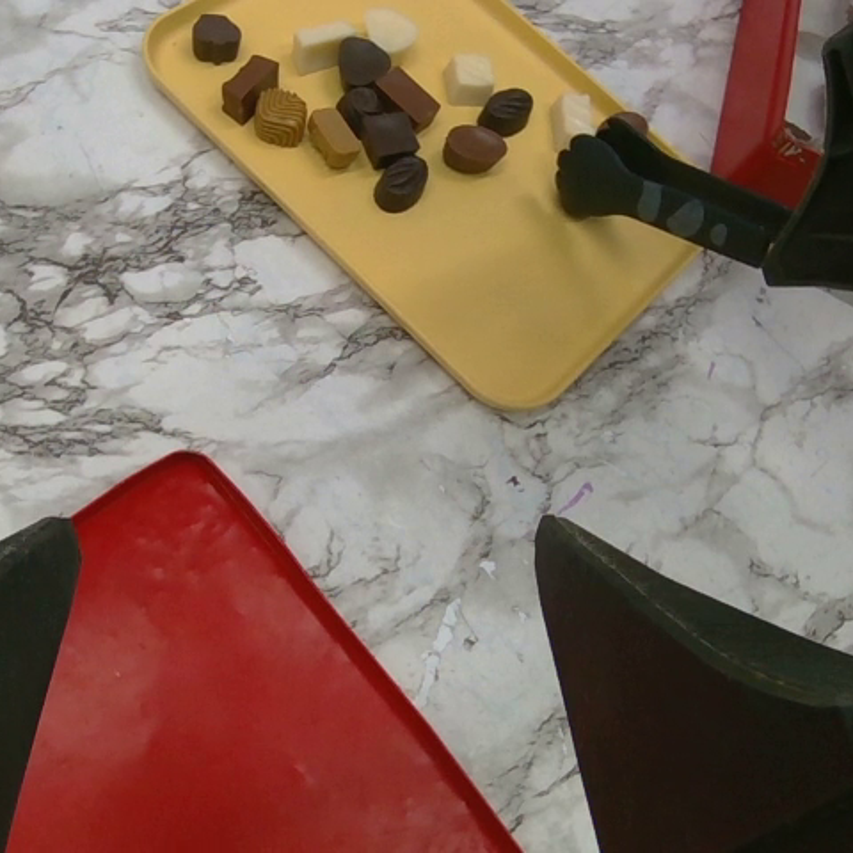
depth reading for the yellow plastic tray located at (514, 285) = 42.7 cm
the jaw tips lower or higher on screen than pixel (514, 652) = higher
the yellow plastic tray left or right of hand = right
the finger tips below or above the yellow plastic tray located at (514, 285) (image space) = below
